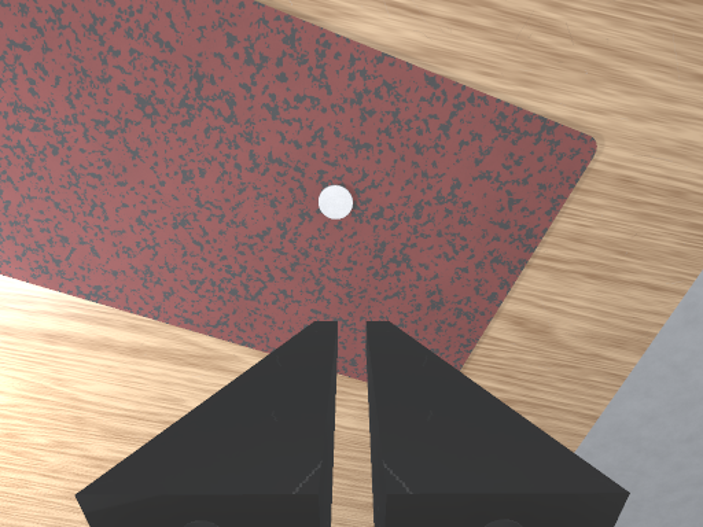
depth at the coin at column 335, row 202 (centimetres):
23.5
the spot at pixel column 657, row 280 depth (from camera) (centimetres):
25.6
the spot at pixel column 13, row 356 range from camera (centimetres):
30.9
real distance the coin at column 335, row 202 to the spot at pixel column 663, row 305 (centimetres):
25.9
